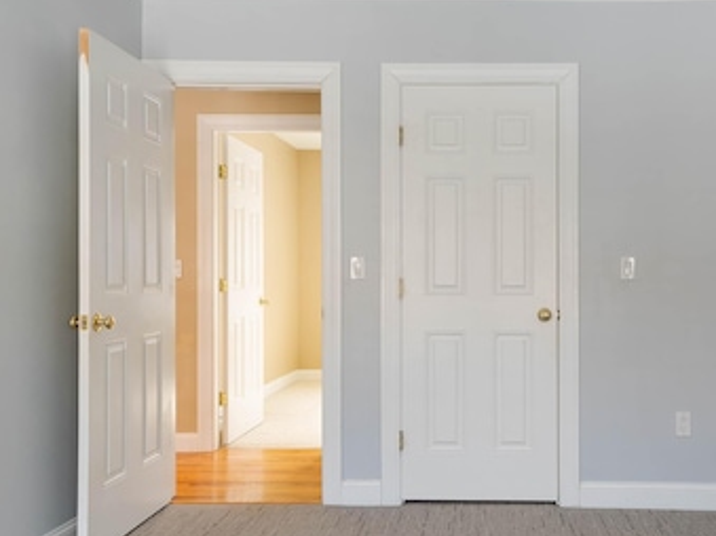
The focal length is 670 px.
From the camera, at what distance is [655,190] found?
301 cm

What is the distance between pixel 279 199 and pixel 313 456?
3300mm

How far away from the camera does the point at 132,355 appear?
304 centimetres

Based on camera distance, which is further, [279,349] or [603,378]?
[279,349]

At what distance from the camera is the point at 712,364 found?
9.60 feet

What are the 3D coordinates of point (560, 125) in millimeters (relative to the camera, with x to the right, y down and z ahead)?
(987, -694, 3127)

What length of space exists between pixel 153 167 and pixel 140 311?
0.66 meters

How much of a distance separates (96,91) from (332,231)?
1118 mm

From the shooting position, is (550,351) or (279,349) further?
(279,349)

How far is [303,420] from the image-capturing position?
546 centimetres

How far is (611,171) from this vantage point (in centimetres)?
305

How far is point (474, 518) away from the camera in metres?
3.00

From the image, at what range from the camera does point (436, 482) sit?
323 cm

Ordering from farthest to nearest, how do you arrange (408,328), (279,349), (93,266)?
(279,349)
(408,328)
(93,266)

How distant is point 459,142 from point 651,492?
1.94 m

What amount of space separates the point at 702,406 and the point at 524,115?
165cm

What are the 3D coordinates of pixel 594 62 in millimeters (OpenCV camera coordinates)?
(1145, -998, 3094)

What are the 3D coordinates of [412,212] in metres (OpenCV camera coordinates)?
(0.28, -0.27, 3.28)

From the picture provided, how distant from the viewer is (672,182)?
2.99 m

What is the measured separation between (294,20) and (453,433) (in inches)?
84.9

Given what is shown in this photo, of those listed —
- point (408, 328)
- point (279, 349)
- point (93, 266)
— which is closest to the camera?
point (93, 266)

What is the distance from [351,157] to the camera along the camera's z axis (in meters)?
3.32

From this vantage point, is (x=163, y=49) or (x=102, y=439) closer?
(x=102, y=439)
